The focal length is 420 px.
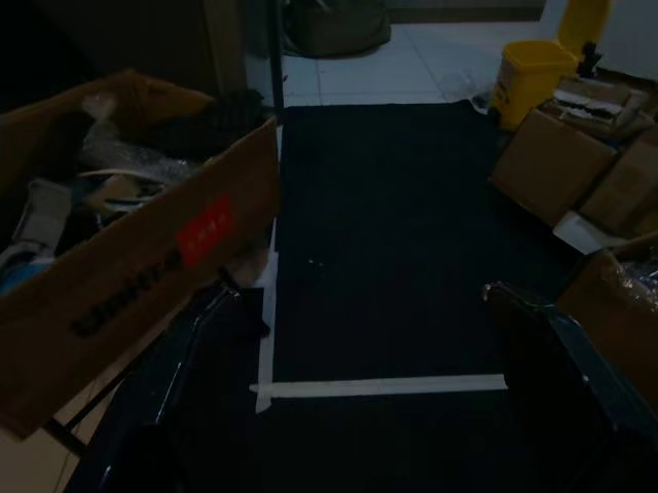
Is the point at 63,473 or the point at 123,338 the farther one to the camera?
the point at 63,473

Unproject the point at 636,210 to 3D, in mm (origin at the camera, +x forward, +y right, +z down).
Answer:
(1010, 727, -86)

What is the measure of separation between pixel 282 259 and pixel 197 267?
0.599 metres

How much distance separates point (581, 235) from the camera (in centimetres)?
112.5

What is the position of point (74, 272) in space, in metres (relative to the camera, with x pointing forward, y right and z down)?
(0.420, -0.258, 0.027)

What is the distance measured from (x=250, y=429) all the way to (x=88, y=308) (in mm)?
515

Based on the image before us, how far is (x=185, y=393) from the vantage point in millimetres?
71

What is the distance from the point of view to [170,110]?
71.8 cm

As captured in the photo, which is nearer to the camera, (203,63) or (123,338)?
(123,338)

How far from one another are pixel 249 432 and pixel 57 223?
54.5 cm

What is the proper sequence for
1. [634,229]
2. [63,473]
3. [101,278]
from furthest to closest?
[634,229] → [63,473] → [101,278]

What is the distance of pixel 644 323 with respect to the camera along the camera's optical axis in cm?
69.1

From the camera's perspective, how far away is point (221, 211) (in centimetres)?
58.5

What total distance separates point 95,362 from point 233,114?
0.364m

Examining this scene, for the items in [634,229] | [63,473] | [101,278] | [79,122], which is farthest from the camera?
[634,229]

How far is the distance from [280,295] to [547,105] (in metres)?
0.912

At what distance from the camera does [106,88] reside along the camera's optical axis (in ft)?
2.288

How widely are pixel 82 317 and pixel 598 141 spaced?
3.918 ft

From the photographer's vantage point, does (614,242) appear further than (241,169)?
Yes

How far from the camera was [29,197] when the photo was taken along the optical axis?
53.0 centimetres

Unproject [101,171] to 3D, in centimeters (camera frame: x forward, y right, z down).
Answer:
(56.7, -31.2, -10.1)

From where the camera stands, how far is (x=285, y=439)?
2.769ft

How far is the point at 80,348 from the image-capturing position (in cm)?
46.8
